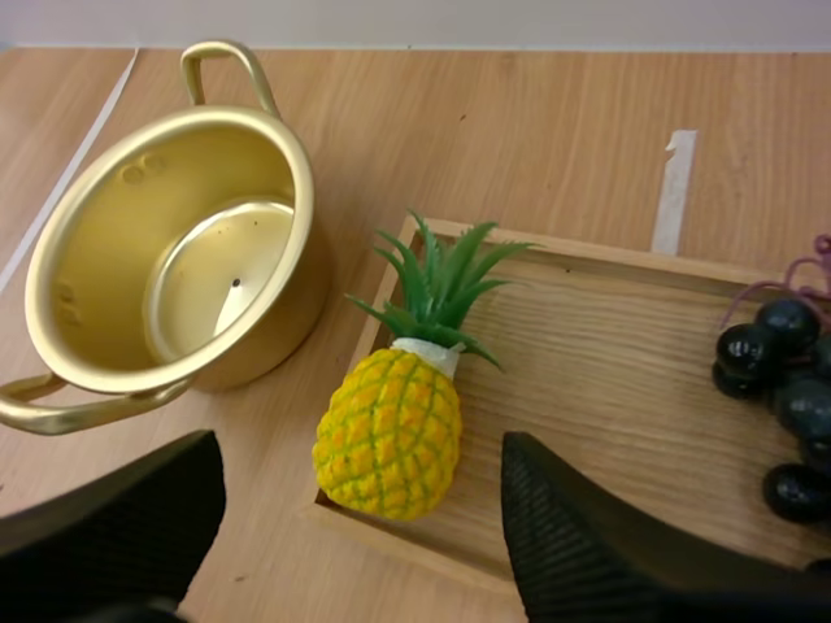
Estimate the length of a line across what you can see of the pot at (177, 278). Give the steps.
Physical size ≈ 16.9 cm
Edges: (42, 433), (294, 136)
Size in pixels = sqrt((294 - 42)^2 + (433 - 136)^2) = 390 px
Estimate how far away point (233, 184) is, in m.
0.320
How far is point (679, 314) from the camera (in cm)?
22.8
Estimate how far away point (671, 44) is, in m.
0.294
